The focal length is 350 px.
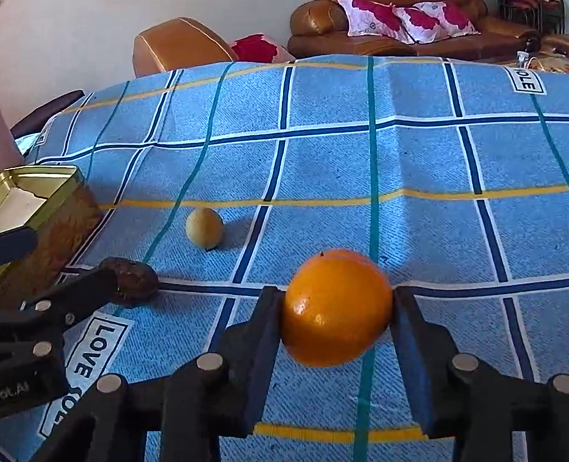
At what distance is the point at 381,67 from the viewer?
29.3cm

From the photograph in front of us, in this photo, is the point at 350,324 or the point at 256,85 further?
the point at 256,85

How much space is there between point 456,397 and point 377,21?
241.9 cm

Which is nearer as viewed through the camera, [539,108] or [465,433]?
[465,433]

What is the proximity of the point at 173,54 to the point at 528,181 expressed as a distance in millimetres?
1289

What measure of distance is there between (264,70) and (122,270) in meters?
0.236

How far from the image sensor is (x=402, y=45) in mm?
1873

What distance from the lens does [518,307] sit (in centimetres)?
14.9

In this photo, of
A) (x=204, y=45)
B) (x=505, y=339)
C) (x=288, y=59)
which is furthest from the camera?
(x=288, y=59)

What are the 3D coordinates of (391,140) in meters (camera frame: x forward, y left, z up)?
(0.262, -0.086, 0.073)

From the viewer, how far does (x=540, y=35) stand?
2196 mm

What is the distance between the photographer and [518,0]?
7.606ft

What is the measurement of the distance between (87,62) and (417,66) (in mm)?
2490

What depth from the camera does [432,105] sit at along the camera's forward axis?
266 mm

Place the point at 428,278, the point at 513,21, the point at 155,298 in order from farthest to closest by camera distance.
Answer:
1. the point at 513,21
2. the point at 155,298
3. the point at 428,278

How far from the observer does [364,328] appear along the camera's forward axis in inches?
3.98

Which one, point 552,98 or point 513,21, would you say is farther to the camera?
point 513,21

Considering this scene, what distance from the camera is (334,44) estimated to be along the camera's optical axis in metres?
1.952

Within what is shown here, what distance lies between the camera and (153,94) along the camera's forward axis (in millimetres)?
373

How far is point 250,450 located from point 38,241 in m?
0.217

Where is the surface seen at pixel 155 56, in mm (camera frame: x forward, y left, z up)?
(1158, 525, 661)

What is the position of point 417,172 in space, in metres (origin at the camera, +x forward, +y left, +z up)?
(0.240, -0.098, 0.044)

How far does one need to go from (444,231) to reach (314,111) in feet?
0.521
